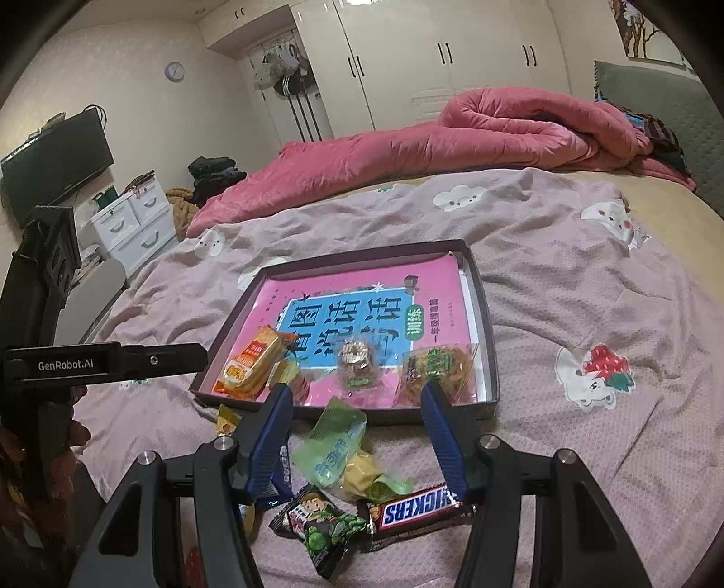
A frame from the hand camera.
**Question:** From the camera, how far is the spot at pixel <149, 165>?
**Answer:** 138.7 cm

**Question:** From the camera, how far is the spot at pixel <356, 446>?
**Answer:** 19.2 cm

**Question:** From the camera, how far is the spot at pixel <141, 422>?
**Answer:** 26.8 cm

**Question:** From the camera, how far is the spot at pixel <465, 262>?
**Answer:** 31.6 cm

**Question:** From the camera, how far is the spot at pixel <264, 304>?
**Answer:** 38.3 cm

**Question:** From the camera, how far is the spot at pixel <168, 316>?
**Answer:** 42.2 cm

